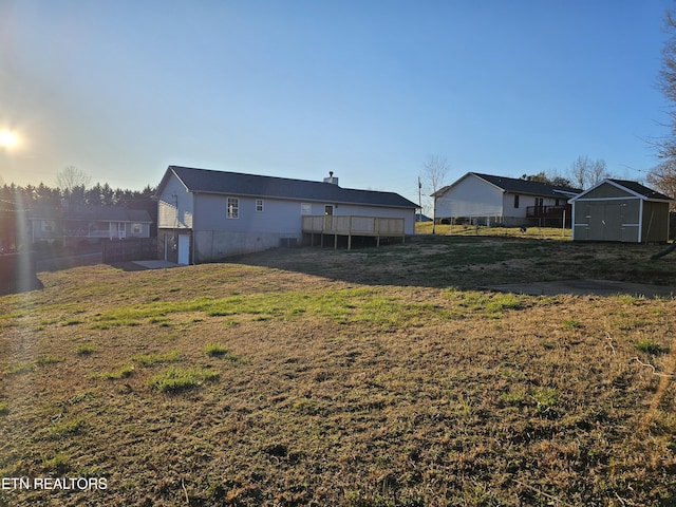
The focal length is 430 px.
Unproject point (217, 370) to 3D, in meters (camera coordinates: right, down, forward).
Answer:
(-1.48, 1.43, 5.22)

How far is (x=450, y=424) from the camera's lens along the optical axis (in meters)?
3.61

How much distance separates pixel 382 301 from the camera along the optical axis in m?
9.23

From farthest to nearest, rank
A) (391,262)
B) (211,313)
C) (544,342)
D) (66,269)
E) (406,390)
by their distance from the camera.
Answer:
(66,269)
(391,262)
(211,313)
(544,342)
(406,390)

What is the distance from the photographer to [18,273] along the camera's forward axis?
2105 cm

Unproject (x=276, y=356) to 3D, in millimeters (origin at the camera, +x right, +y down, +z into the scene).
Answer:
(-816, 1361, 5625)

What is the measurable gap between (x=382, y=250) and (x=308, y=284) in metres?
8.76

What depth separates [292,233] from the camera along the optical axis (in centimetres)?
2753

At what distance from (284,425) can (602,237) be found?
2207 centimetres

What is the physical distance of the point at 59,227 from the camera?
158 ft

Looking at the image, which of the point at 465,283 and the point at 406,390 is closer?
the point at 406,390

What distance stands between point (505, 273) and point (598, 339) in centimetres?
721

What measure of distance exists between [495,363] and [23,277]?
22.1 meters

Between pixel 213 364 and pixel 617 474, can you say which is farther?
pixel 213 364

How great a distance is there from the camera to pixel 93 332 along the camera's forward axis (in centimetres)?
779

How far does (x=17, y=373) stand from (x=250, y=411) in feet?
11.7

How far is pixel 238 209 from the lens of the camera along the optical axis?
2559 centimetres

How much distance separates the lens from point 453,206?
40.2m

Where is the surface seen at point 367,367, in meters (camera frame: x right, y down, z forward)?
(0.34, 1.35, 5.05)

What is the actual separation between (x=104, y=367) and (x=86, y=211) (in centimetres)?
5228

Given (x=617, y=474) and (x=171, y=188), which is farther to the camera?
(x=171, y=188)

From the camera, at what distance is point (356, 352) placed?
563 centimetres

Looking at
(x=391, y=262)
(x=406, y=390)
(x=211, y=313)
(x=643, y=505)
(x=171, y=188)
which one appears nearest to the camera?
(x=643, y=505)
